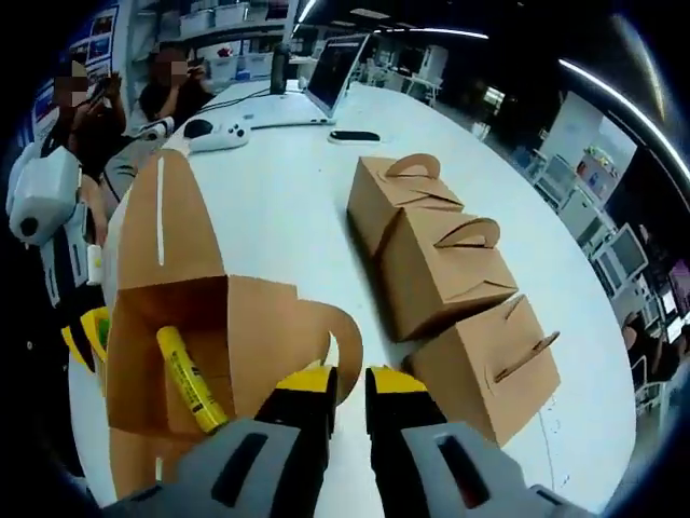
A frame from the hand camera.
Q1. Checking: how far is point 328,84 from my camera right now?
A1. The depth is 0.497 m.

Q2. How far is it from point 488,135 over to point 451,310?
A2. About 5.274 m, straight-line.

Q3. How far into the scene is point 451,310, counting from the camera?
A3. It's 0.151 m away.

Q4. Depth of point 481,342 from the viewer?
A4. Estimated at 0.124 m.

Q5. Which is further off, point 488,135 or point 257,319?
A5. It would be point 488,135.

